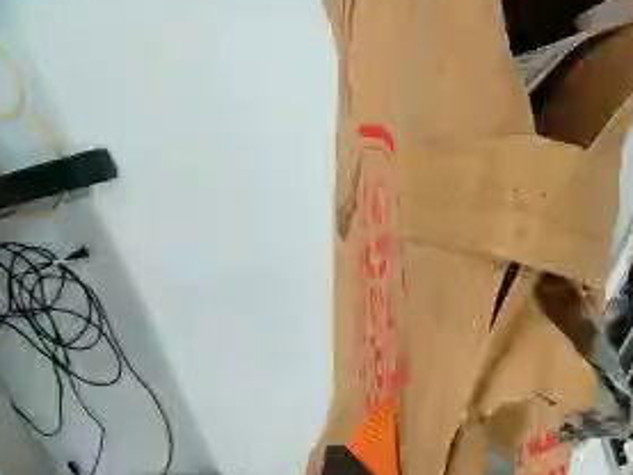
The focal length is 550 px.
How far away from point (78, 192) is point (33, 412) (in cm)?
68.7

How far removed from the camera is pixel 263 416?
138.6 cm

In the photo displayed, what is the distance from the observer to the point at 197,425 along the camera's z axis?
1458 mm

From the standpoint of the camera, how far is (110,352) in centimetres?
148.1

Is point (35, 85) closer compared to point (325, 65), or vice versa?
point (325, 65)

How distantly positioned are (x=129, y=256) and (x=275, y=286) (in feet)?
1.196

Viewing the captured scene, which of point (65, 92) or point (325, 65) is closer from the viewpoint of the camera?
point (325, 65)

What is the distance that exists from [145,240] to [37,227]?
280mm

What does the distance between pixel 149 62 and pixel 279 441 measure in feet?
3.009

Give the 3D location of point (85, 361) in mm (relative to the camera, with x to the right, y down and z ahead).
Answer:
(-603, 338, 1514)

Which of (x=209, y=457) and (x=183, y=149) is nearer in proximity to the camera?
(x=183, y=149)

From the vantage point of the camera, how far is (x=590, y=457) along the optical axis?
1.116 meters

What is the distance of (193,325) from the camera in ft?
4.544

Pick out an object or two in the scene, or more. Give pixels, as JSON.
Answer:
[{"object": "bag", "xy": [439, 110]}]

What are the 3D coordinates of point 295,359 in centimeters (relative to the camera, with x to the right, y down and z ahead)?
(-5.1, 29.9, 131.6)

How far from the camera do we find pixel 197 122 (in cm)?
125.6

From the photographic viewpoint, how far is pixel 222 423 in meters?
1.430

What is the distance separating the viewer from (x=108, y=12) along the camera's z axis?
1.261 m
